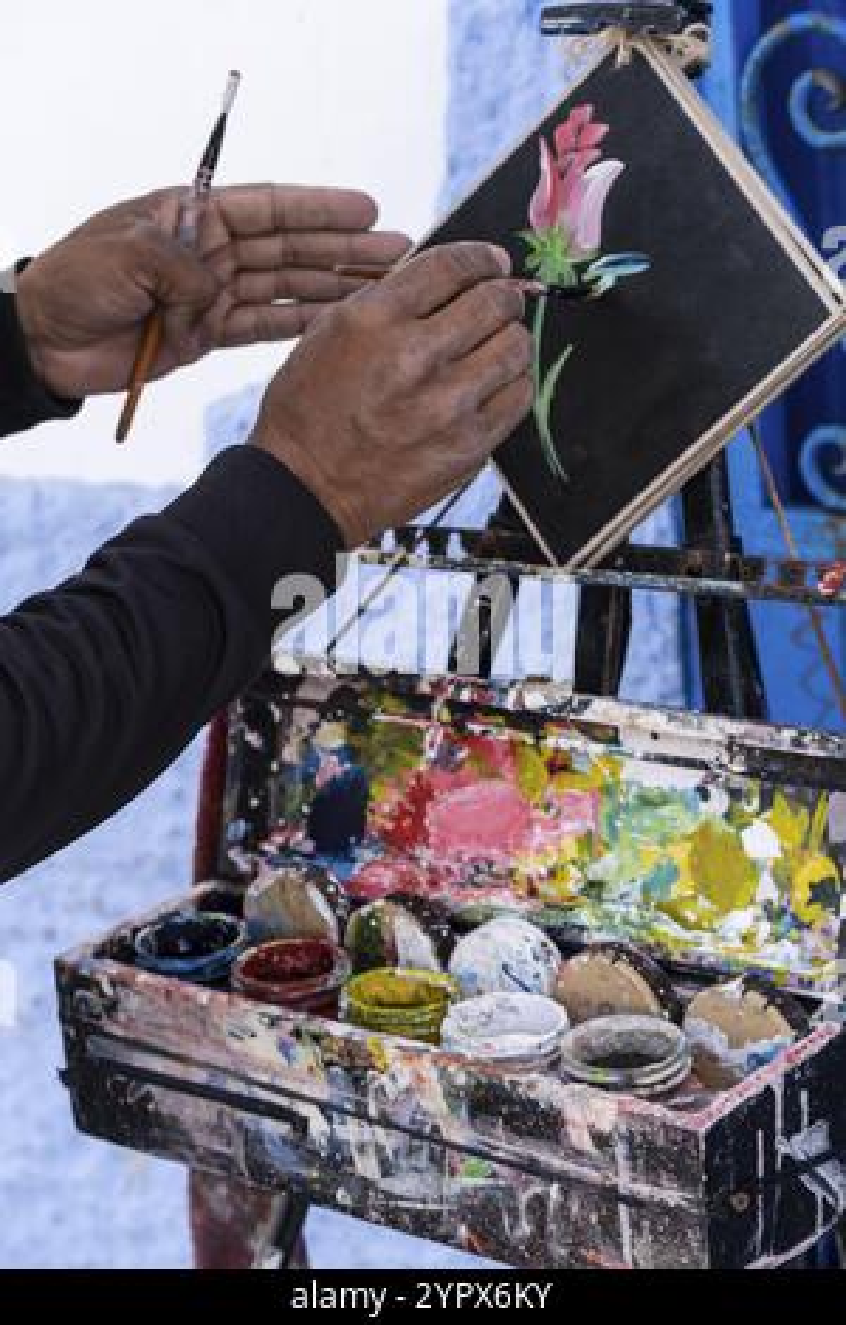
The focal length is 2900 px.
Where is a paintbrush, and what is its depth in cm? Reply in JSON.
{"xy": [187, 241], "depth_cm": 144.3}
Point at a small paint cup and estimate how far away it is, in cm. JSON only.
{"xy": [627, 1055], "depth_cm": 131.0}
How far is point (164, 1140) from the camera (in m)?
1.413
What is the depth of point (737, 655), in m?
1.414
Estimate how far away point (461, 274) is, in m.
1.168
